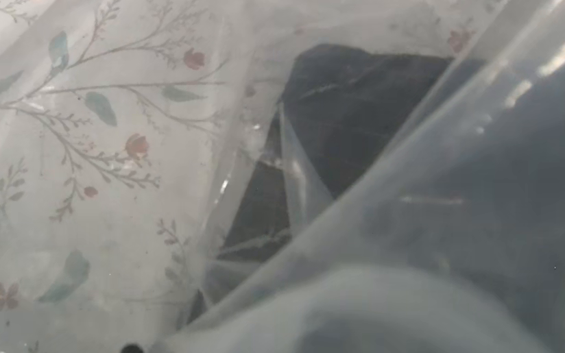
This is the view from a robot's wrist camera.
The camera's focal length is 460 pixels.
How far away does the surface at (238, 140) sit from the point where this was shot? In inches, please. Digits only.
9.0
how far away is the surface at (141, 162) from the surface at (59, 262)
In inches, please. Digits only.
2.3
Quick one: depth of the surface at (212, 50)? In inches, please. Digits only.
9.3
What is the distance between the camera and the surface at (141, 162)? In inches, please. Digits only.
8.5
How far off is the surface at (211, 211) from whoever took this picture? In inches, please. Digits only.
8.6
